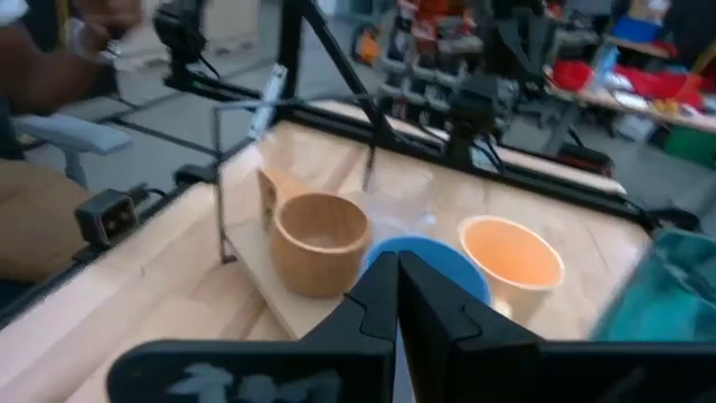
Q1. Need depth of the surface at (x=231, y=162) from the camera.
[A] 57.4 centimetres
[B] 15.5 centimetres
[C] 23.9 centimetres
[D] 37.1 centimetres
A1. A

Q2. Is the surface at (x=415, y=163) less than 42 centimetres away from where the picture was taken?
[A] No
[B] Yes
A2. A

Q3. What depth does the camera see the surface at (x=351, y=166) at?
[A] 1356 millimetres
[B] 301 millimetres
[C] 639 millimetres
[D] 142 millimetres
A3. C

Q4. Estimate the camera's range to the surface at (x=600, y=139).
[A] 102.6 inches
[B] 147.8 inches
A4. B

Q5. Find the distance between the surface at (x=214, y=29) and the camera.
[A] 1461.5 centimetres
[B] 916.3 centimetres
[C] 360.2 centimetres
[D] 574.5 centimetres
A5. C

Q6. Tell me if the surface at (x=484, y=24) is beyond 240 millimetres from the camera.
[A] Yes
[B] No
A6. A

